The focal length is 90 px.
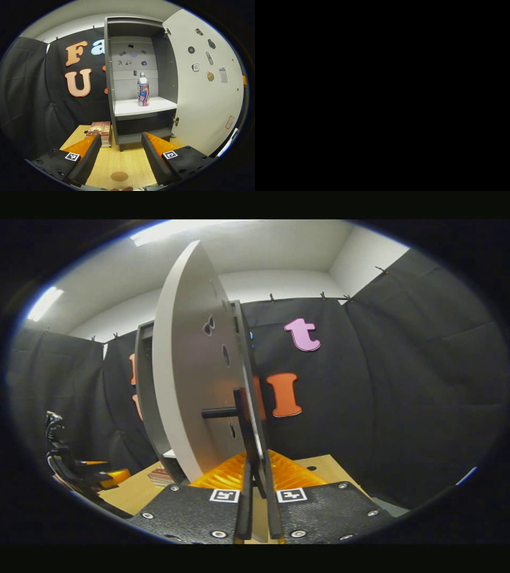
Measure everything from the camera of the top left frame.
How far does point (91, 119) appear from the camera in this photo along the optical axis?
0.89 metres

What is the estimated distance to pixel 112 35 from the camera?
53.9 centimetres

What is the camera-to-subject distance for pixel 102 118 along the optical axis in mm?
895

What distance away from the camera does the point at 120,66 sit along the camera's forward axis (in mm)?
636

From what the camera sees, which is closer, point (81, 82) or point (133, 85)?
point (133, 85)

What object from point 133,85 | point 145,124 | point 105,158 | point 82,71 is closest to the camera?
point 105,158

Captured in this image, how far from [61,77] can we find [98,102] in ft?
1.85

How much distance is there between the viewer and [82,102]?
83.1 cm

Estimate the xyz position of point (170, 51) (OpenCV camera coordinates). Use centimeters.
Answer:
(26.8, -30.7, 40.8)

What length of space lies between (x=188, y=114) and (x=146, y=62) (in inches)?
21.18

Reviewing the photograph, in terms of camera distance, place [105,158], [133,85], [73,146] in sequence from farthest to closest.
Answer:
[133,85] → [105,158] → [73,146]

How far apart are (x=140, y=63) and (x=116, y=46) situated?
0.844ft

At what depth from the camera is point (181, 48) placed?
29.4 cm

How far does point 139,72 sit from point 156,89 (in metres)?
0.21

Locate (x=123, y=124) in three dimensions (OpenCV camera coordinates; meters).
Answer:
(-0.028, 0.251, 0.634)

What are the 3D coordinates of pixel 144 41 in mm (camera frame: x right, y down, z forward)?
(164, -541, 611)

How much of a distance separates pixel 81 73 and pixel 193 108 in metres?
0.96

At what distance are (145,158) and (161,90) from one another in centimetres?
57.4

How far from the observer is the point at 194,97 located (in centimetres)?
28.1

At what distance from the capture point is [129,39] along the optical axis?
1.945ft

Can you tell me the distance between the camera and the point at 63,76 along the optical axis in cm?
74.9

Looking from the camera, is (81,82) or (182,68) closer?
(182,68)

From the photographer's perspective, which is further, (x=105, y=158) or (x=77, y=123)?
(x=77, y=123)
